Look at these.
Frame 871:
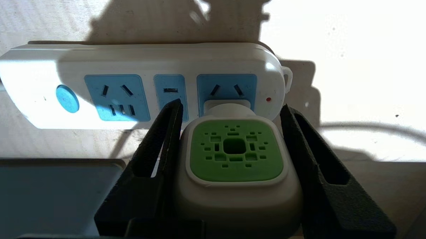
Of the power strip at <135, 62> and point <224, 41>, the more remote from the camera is point <224, 41>.
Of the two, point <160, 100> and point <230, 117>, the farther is point <160, 100>.
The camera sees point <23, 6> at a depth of 160mm.
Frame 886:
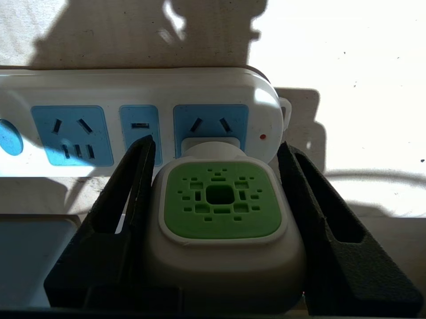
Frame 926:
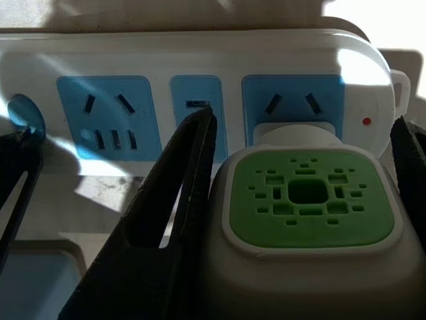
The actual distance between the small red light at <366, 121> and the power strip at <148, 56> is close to 88mm.
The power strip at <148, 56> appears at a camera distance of 164mm.
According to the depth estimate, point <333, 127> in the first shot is 209mm from the camera.
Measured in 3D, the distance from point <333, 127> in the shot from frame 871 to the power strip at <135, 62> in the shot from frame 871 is 179mm.
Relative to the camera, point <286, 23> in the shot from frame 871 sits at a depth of 157mm.
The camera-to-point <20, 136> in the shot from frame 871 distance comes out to 229mm.
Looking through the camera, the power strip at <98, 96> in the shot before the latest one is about 140mm away.
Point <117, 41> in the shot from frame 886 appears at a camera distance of 156mm.
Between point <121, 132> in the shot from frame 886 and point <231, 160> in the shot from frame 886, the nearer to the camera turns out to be point <231, 160> in the shot from frame 886.
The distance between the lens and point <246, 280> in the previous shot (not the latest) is 73mm.
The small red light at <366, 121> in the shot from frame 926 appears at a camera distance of 146mm.
